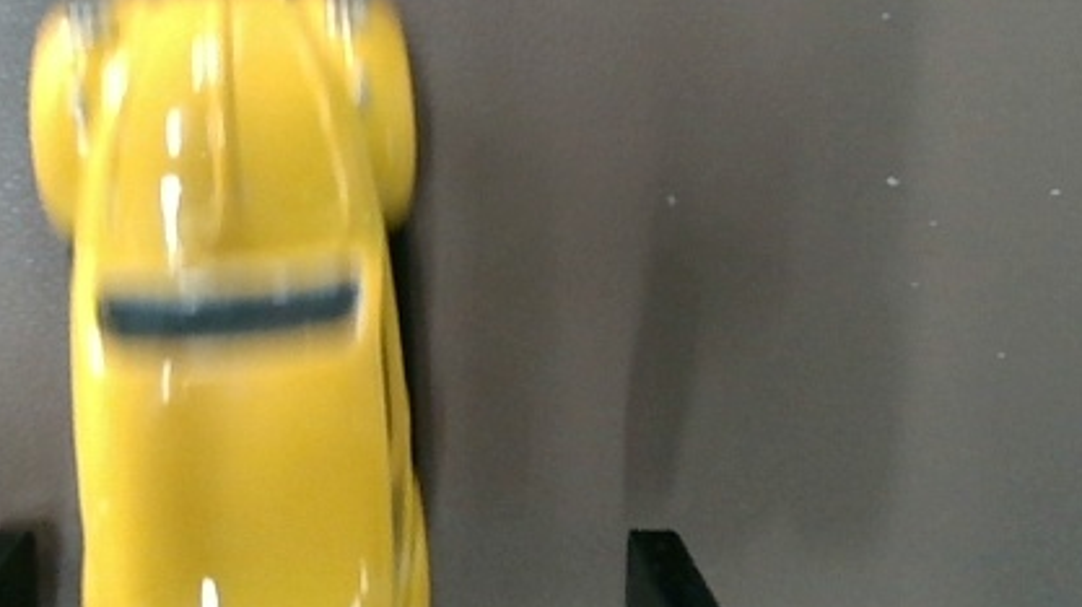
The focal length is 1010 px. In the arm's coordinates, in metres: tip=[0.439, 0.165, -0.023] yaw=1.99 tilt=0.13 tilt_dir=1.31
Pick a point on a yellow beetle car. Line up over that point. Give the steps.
Yellow beetle car: at (224, 143)
Where the gripper would land: (334, 549)
Error right in the picture ≈ -0.012 m
Error up in the picture ≈ 0.072 m
Picture right, in the arm's axes = (cos(yaw), sin(yaw)) = (cos(1.99), sin(1.99)) = (-0.407, 0.913)
Picture up, in the arm's axes = (-sin(yaw), cos(yaw)) = (-0.913, -0.407)
Move = error right * picture right + error up * picture up = -0.012 * (-0.407, 0.913) + 0.072 * (-0.913, -0.407) = (-0.061, -0.040) m
Target = tip + move = (0.439, 0.165) + (-0.061, -0.040) = (0.378, 0.125) m
Distance to move = sqrt((-0.061)^2 + (-0.040)^2) = 0.073 m
Lined up before moving (within 0.02 m)? 0.073 >= 0.02, so no
